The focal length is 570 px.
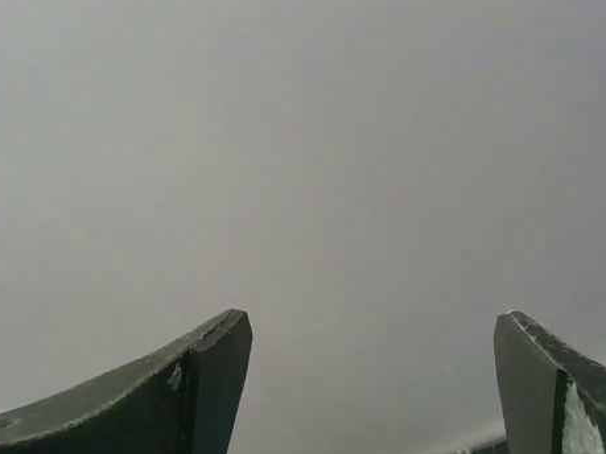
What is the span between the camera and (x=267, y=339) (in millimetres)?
808

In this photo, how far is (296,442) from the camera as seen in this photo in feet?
2.98

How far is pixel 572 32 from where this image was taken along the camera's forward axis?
518mm

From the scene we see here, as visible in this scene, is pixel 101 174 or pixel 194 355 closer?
pixel 194 355

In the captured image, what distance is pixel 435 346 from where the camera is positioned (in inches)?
29.44

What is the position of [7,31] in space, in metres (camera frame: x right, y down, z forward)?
(-0.303, -0.203, 0.661)

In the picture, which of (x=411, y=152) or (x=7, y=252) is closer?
(x=411, y=152)

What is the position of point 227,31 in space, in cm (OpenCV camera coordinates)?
(-7.2, -19.6, 60.4)

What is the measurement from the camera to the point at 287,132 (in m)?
0.65

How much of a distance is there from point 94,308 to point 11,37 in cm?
36.0

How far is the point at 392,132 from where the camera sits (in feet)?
2.02

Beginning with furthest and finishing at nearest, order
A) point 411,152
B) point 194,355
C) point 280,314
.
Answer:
point 280,314 > point 411,152 > point 194,355

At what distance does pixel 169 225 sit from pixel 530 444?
2.205 ft

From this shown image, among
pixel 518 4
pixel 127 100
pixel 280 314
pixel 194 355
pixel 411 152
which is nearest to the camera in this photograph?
pixel 194 355

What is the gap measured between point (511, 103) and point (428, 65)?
0.308 feet

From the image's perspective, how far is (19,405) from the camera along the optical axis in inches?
39.32

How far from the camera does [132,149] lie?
0.70m

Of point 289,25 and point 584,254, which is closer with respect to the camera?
point 289,25

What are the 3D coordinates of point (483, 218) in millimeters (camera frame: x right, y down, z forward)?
(208, -10, 639)

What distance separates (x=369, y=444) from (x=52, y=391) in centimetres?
50.5

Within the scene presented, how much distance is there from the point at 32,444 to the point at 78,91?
66.8cm

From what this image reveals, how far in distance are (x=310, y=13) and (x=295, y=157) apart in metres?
0.16

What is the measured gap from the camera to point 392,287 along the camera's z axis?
71.6 cm
